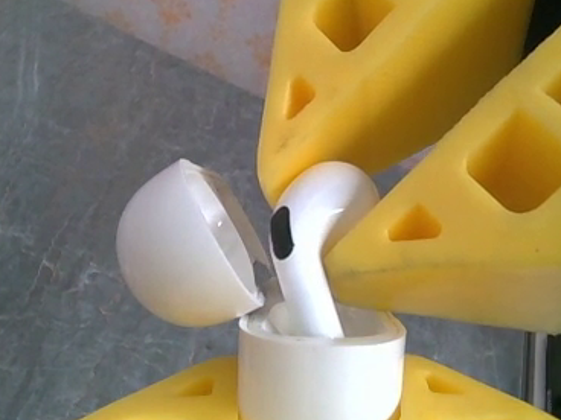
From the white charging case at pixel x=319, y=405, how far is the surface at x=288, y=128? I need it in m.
0.038 m
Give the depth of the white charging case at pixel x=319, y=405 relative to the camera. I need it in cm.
6.7 cm
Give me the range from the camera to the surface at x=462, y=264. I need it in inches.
2.8 in
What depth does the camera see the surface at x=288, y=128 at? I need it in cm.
8.6 cm
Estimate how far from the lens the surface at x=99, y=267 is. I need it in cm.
45.3 cm
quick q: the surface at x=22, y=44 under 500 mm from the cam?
No
